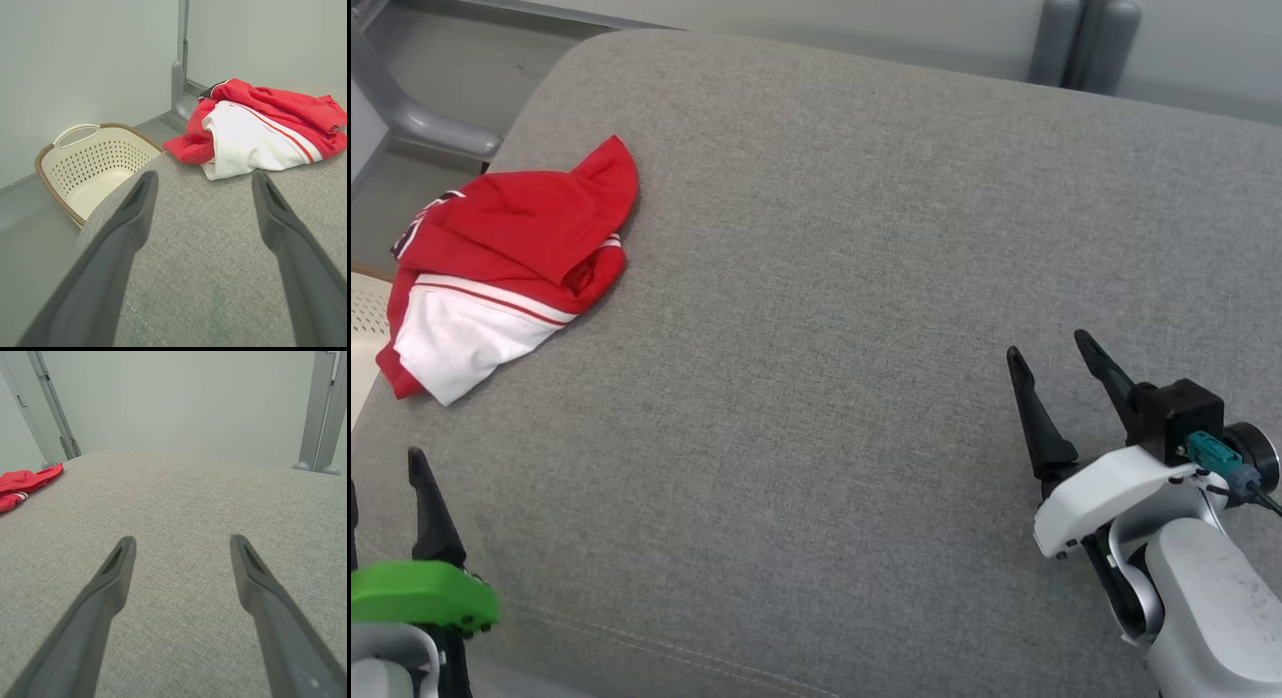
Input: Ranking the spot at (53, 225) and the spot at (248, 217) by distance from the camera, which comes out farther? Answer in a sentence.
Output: Between the spot at (53, 225) and the spot at (248, 217), the more distant from the lens is the spot at (53, 225).
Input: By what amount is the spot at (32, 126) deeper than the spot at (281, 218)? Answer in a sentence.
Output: Subtracting the depth of the spot at (281, 218) from that of the spot at (32, 126) gives 18.0 inches.
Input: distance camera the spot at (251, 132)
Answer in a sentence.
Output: The spot at (251, 132) lies at roughly 8.4 inches from the camera.
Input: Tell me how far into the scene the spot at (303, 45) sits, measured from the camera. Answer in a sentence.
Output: The spot at (303, 45) appears at a camera distance of 25.6 inches.
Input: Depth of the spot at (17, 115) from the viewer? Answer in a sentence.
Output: From the lens, the spot at (17, 115) is about 19.6 inches away.
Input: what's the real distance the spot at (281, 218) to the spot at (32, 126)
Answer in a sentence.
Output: From the spot at (281, 218) to the spot at (32, 126) it is 22.8 inches.
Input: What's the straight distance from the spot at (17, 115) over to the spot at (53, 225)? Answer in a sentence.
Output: A straight line from the spot at (17, 115) to the spot at (53, 225) would be 9.7 inches long.
